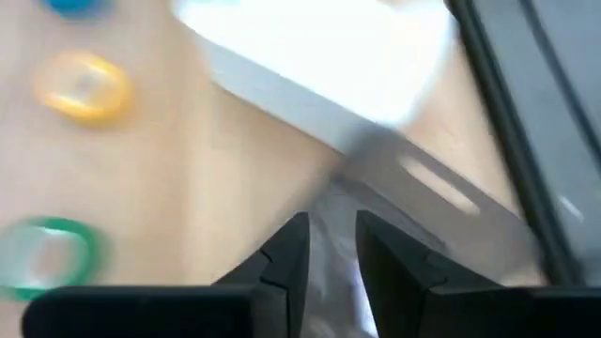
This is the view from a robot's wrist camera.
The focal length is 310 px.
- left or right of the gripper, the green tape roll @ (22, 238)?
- I'd say left.
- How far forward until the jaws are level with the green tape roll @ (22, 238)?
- Estimated 9.5 cm.
